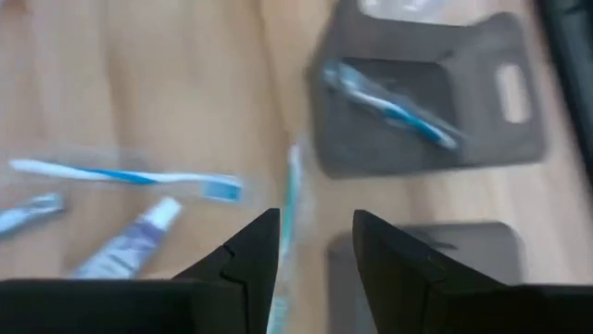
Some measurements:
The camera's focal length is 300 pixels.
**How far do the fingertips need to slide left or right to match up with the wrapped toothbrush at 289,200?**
1.5cm to the left

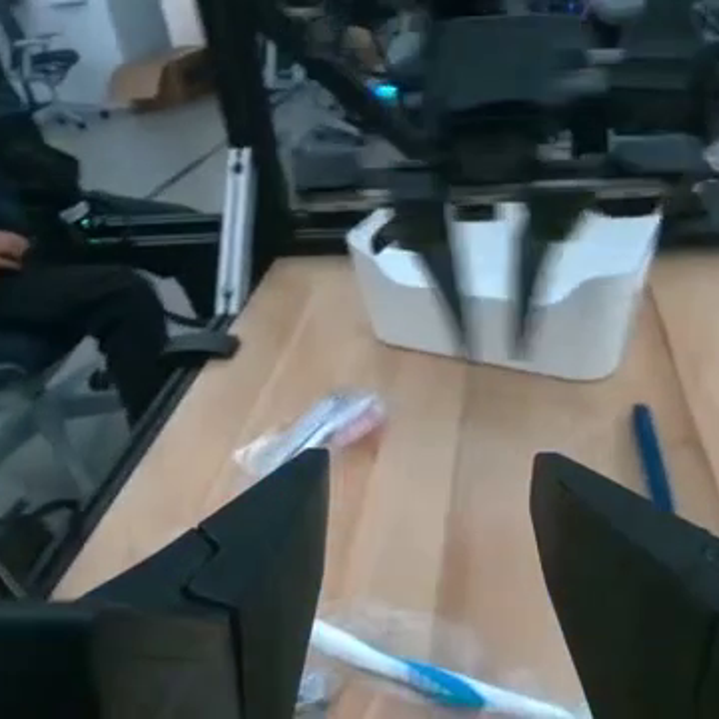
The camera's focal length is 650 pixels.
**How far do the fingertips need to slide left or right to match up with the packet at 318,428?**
4.9cm to the left

